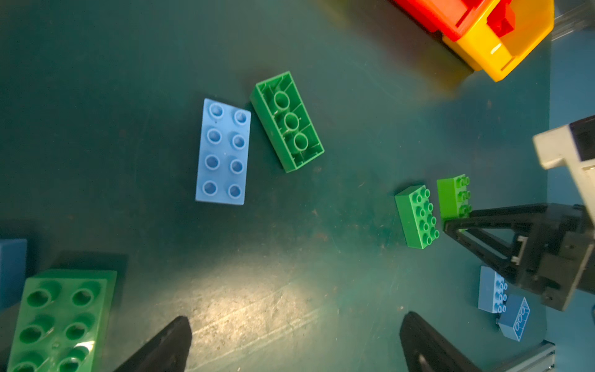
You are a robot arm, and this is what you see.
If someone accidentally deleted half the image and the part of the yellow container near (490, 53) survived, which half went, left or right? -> Left.
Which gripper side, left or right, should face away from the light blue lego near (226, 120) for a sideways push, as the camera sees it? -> Right.
